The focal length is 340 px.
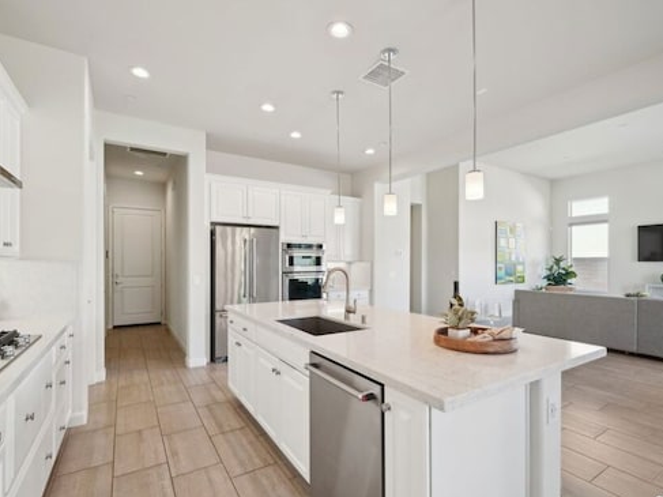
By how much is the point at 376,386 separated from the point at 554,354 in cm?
86

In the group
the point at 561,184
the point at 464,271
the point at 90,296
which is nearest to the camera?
the point at 90,296

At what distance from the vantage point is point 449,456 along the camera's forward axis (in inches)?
47.0

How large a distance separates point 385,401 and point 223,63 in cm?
288

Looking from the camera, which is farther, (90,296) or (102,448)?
(90,296)

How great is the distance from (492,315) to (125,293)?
276 inches

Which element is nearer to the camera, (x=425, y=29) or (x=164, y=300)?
(x=425, y=29)

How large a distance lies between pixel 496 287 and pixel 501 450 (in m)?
6.87

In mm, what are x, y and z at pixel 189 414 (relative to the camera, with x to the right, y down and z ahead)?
(-1203, 1418, 3000)

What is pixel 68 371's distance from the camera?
2.58 meters

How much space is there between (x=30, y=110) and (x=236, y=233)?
236 cm

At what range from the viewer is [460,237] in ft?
22.4

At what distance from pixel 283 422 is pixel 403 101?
3.14m

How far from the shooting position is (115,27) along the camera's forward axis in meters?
2.48

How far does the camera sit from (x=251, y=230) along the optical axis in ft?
15.7

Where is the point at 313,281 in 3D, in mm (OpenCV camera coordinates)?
(-262, 502, 5338)

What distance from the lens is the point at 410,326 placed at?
7.50ft

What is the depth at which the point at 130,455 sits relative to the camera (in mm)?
2405

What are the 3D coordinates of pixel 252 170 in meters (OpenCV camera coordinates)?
(-1.29, -1.29, 5.72)

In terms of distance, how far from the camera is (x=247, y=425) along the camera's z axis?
2.79m

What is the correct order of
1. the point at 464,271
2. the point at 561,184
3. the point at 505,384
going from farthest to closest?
the point at 561,184 > the point at 464,271 > the point at 505,384

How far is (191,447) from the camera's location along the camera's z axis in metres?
2.49

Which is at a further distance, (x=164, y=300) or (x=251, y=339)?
(x=164, y=300)
